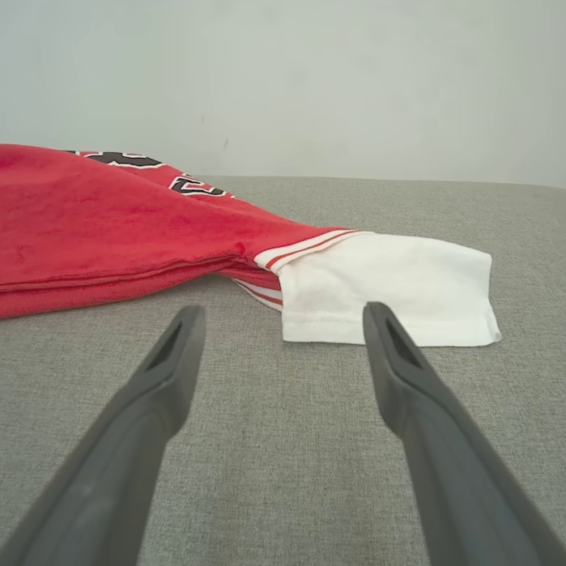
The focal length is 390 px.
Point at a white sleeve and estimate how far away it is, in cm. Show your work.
Pixel: (414, 273)
Endpoints: (281, 285), (488, 293)
Size in pixels = sqrt((488 - 281)^2 + (293 - 285)^2) = 207 px
Actual size ≈ 13.2 cm
Distance = focal length * actual size / size in pixels = 390 * 13.2 / 207 = 24.9 cm
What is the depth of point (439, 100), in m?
0.580
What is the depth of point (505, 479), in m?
0.062
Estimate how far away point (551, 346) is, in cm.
24.0
